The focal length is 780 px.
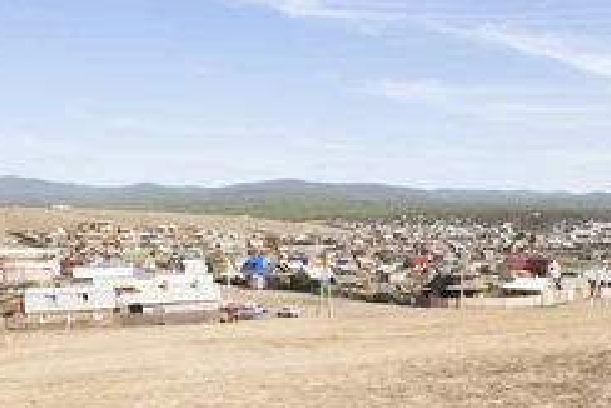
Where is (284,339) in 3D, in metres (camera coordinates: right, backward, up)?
(-0.59, -23.06, -4.00)

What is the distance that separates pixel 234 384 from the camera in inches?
570

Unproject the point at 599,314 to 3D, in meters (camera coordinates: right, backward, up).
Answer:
(9.12, -22.97, -3.38)

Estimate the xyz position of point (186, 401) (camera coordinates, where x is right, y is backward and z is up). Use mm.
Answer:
(-1906, -12994, -3261)

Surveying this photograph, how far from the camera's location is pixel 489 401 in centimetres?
1078

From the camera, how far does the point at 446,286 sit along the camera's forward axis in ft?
213

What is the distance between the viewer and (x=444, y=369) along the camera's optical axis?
13.8 meters

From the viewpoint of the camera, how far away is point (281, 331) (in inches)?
1029

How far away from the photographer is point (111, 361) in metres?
20.5

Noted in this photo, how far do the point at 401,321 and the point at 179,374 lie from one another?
514 inches

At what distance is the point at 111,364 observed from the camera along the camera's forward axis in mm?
19946

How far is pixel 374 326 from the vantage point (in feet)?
88.4

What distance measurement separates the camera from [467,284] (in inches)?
2506

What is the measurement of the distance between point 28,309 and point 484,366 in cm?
4806
